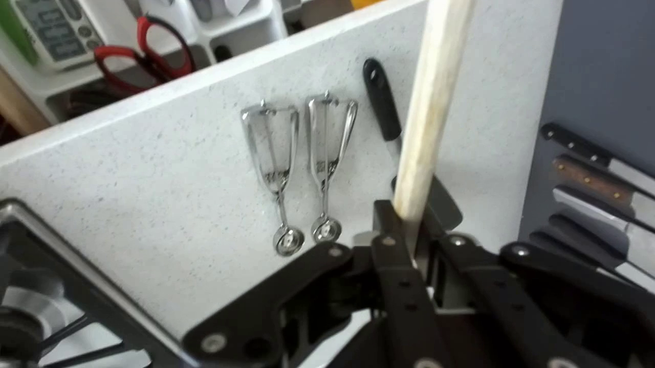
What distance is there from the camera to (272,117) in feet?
1.311

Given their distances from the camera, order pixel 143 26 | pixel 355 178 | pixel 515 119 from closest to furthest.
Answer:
pixel 143 26 → pixel 355 178 → pixel 515 119

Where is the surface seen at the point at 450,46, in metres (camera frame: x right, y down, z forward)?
(0.035, -0.040, 0.109)

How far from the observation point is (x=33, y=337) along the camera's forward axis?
0.426 m

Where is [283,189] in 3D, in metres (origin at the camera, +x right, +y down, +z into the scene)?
(-0.056, 0.005, 0.457)

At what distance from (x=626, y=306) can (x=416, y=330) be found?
5.8 cm

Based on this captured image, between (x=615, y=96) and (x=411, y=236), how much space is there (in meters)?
0.549

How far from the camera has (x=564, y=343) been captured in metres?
0.074

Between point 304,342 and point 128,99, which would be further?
point 128,99

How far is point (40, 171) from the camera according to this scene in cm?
33.5

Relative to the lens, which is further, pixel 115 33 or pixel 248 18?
pixel 248 18

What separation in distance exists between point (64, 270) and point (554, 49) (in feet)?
2.302

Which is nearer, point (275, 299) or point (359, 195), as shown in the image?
point (275, 299)

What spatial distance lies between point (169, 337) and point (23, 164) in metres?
0.292

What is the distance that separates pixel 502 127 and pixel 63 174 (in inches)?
23.94

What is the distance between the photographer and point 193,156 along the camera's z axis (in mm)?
391

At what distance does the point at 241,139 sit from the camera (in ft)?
1.326

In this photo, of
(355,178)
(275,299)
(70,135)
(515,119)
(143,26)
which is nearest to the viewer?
(275,299)

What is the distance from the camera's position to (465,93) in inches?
21.37

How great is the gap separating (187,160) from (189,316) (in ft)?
0.826

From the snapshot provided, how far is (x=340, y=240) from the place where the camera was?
578 mm

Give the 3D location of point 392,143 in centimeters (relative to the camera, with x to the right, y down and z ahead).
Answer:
(8.4, -5.5, 49.7)

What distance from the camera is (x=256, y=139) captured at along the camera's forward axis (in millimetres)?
405
